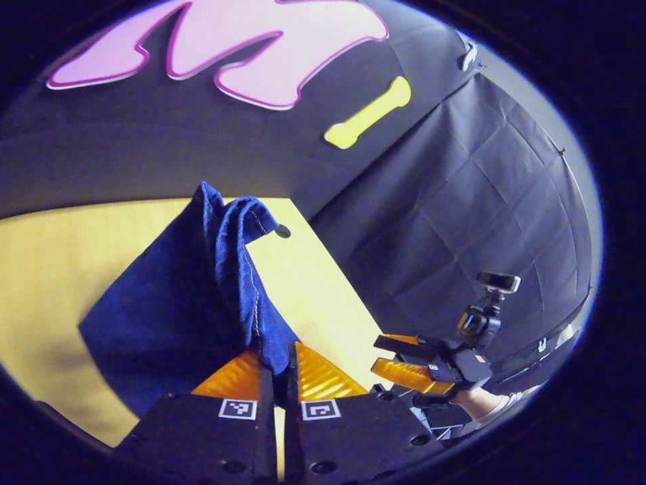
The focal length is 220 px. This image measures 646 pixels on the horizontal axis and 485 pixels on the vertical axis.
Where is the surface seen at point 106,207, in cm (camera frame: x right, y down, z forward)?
(-40.5, -8.2, 24.9)

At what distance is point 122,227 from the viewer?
0.27 metres

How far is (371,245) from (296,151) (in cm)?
62.7

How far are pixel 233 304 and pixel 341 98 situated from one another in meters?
0.42

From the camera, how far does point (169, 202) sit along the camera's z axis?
367 millimetres

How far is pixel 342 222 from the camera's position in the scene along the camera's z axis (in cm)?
92.2

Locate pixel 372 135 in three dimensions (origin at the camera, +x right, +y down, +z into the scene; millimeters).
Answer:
(150, -331, 517)

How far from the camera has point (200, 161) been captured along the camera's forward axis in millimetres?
317

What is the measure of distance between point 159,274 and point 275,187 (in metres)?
0.49

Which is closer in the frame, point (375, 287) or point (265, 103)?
point (265, 103)

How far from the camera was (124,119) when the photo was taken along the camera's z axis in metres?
0.14

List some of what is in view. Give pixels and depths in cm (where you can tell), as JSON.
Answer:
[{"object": "wooden table", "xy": [40, 269]}, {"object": "dark blue jeans", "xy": [173, 303], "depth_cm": 12.1}]

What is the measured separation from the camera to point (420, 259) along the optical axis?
857 millimetres

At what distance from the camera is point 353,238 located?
0.96m

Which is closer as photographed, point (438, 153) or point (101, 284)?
point (101, 284)

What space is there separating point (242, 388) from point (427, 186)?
88.5 cm

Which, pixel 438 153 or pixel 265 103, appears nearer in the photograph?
pixel 265 103

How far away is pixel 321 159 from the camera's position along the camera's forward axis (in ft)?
1.75
